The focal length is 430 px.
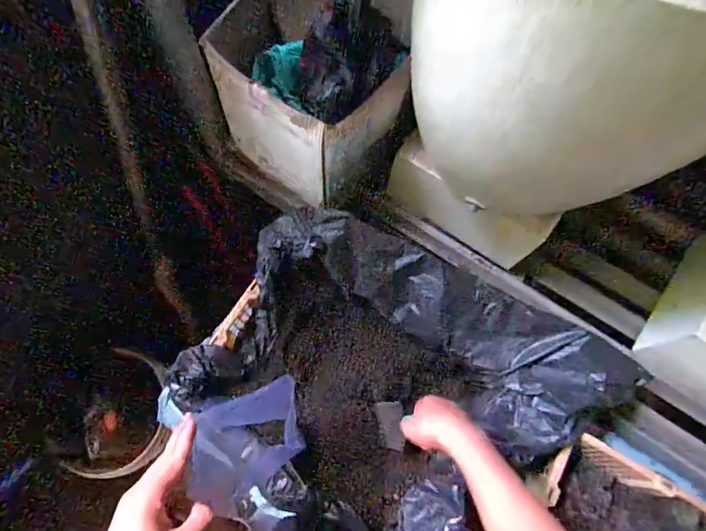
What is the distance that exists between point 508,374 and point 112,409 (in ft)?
2.879

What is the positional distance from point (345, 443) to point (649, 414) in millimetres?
610

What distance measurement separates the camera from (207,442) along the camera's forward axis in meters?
0.633

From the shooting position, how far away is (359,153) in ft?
2.545

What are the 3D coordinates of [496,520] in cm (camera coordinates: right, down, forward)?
(14.2, 25.4, 42.2)

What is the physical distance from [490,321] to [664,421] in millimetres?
435

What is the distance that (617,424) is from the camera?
88.9 cm

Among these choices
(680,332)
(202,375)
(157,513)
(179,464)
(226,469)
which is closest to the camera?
(157,513)

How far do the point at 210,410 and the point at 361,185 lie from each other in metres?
0.480

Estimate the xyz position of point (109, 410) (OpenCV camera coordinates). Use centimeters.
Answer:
(-58.1, 34.4, 94.8)

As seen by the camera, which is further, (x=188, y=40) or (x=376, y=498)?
(x=188, y=40)

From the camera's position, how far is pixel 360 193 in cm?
82.0

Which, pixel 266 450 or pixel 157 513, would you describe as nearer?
pixel 157 513

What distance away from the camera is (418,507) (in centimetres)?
63.0

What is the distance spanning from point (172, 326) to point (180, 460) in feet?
1.859

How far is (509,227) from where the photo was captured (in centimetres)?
76.7

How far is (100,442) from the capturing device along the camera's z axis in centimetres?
93.7

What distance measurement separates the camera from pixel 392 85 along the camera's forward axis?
728 mm

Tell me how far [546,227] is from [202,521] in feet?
2.163

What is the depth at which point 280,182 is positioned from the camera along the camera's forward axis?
876mm

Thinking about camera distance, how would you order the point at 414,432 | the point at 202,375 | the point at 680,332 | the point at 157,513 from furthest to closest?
the point at 680,332
the point at 202,375
the point at 414,432
the point at 157,513

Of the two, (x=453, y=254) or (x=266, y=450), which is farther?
(x=453, y=254)

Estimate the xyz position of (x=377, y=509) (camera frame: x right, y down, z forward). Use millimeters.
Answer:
(36, 376, 639)
